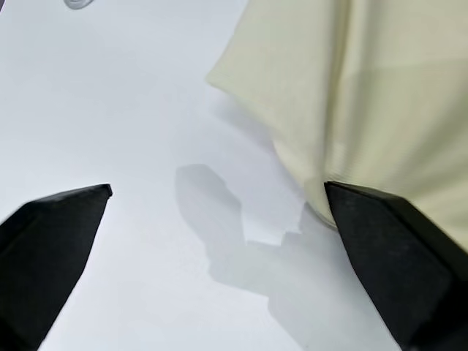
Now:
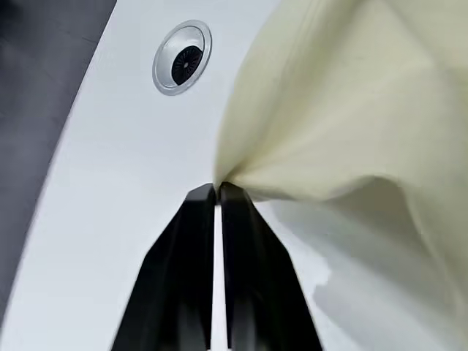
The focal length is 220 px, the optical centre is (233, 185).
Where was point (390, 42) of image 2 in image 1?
out of view
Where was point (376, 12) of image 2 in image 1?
out of view
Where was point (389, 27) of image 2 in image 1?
out of view
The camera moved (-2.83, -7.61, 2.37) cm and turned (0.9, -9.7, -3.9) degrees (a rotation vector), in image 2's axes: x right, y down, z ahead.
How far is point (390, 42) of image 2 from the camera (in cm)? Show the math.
In image 1: out of view, so can't triangulate
Depth by eye ≈ 11.0 cm
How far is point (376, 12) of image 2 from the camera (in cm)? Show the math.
In image 1: out of view, so can't triangulate
Depth by eye ≈ 11.4 cm
